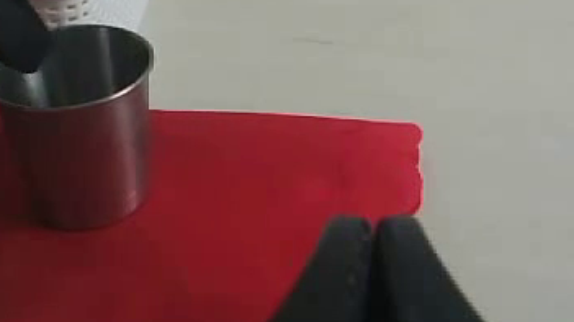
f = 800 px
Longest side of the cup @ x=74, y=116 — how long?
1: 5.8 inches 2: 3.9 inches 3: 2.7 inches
2
